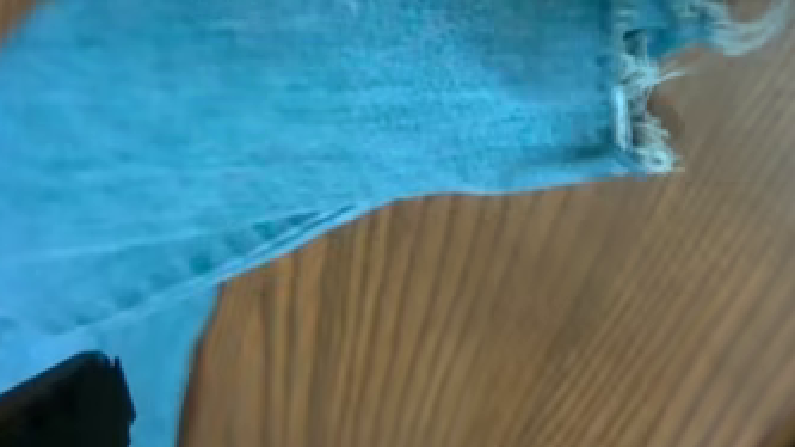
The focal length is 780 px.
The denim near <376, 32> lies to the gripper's left.
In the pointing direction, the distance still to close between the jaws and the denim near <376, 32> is 14.7 centimetres.
